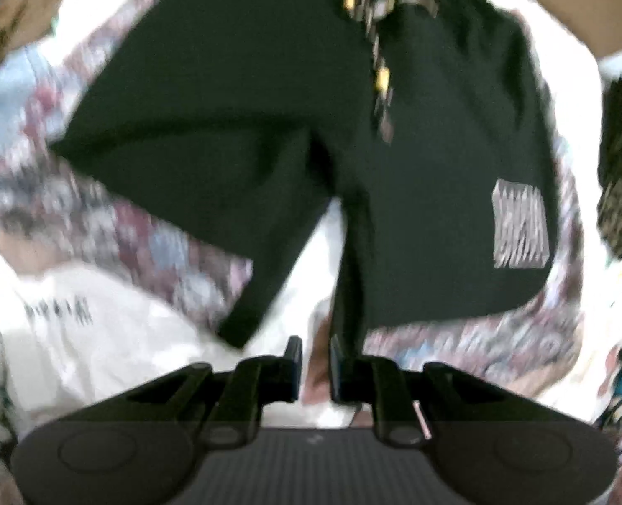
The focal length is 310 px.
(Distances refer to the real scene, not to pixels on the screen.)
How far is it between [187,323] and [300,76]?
8.80 inches

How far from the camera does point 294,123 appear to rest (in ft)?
0.76

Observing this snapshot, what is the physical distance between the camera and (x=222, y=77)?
0.22 meters

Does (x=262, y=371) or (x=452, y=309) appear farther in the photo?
(x=452, y=309)

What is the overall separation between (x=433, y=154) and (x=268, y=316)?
0.20m

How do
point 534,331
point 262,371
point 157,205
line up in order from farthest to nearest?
point 534,331
point 157,205
point 262,371

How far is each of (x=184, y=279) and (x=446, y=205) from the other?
0.23 meters

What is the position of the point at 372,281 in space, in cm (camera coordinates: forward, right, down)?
(23.6, 4.7, 2.2)

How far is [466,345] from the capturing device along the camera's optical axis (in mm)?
267

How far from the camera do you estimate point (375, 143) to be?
24.1 centimetres

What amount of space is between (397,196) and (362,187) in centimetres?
3.2

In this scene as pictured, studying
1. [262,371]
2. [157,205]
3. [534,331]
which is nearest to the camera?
[262,371]

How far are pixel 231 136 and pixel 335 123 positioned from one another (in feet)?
0.27

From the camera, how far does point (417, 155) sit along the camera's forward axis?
24.6 centimetres

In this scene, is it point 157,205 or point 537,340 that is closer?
point 157,205

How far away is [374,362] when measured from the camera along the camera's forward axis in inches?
3.83

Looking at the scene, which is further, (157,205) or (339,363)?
(157,205)

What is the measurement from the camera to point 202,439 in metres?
0.06

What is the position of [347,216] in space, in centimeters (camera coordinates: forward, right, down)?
(23.7, 2.8, -2.8)

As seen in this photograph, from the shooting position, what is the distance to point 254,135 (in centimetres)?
23.0

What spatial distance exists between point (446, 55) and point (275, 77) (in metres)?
0.17

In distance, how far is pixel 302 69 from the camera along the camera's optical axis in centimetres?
23.1

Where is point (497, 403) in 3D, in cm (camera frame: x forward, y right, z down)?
(6.2, 4.8, 3.8)
